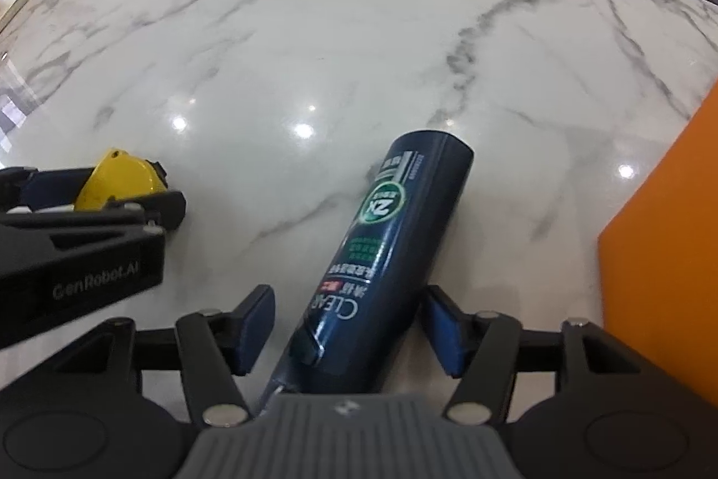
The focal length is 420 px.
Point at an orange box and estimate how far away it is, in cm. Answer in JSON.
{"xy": [688, 268], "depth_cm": 9.6}
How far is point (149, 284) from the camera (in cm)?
12.0
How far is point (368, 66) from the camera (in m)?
0.236
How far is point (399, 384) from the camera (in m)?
0.147
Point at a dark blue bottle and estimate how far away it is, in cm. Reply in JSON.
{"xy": [383, 262], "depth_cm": 13.6}
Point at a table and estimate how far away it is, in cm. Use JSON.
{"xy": [355, 34], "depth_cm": 25.4}
